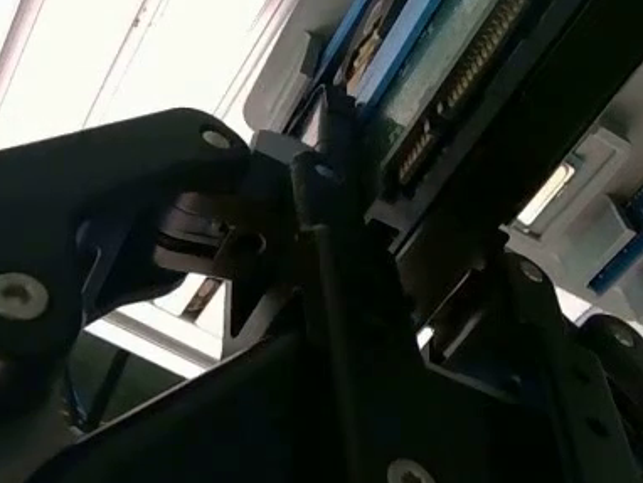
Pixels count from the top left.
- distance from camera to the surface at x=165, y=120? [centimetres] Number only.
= 10.7
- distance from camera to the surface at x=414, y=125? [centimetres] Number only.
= 11.2
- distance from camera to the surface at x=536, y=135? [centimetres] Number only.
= 9.9
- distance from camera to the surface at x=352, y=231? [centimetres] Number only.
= 10.1
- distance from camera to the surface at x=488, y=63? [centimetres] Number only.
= 10.0
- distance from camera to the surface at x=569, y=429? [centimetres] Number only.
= 8.3
